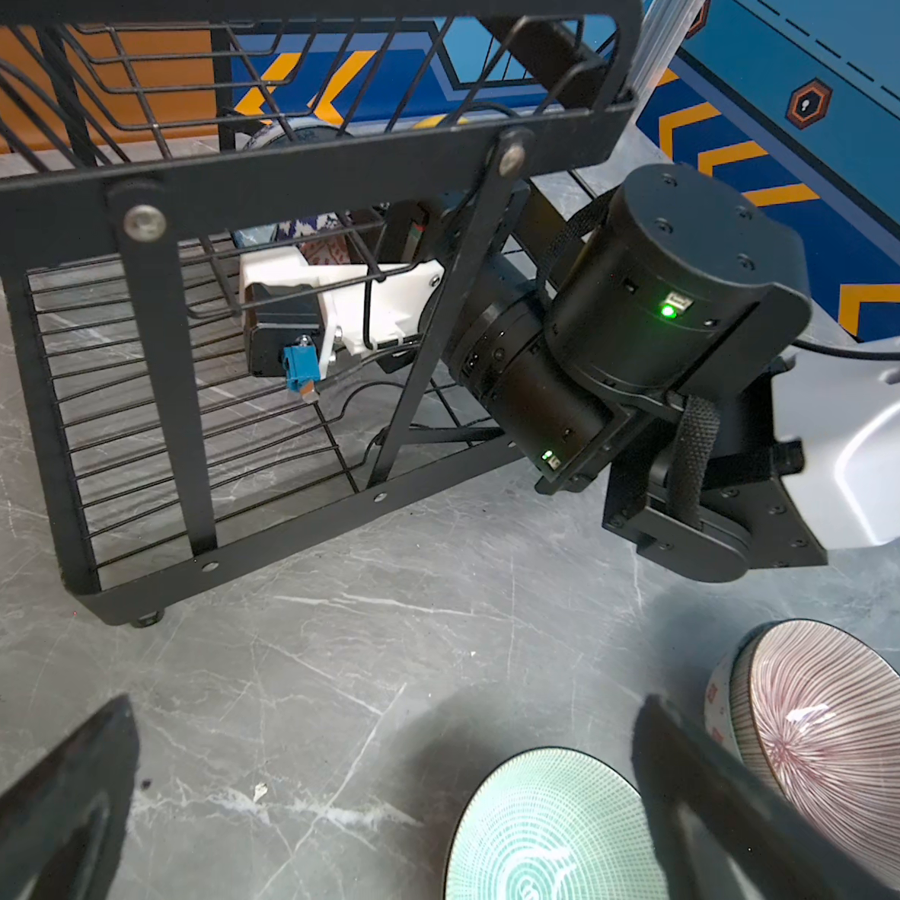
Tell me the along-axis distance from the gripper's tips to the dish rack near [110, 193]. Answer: roughly 1.9 inches
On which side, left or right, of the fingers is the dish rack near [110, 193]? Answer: left
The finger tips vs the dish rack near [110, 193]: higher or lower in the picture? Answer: lower
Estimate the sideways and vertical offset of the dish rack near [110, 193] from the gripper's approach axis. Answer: 2.1 inches to the left and 3.2 inches up
